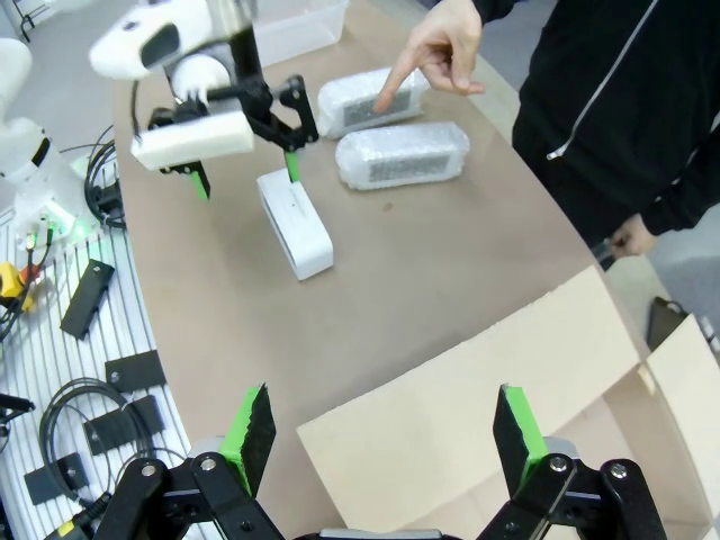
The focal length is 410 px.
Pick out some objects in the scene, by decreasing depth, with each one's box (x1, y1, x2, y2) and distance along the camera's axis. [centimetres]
- black rectangular plate: [61, 259, 115, 340], 63.9 cm
- clear plastic bin: [255, 0, 350, 66], 59.8 cm
- black rectangular plate: [106, 350, 166, 393], 58.5 cm
- black rectangular plate: [83, 395, 164, 456], 54.2 cm
- bubble-wrapped package: [317, 69, 430, 140], 53.8 cm
- bubble-wrapped package: [336, 123, 470, 190], 49.9 cm
- black rectangular plate: [25, 452, 89, 505], 48.6 cm
- white plastic box: [258, 169, 334, 280], 45.3 cm
- open cardboard box: [298, 281, 720, 540], 31.8 cm

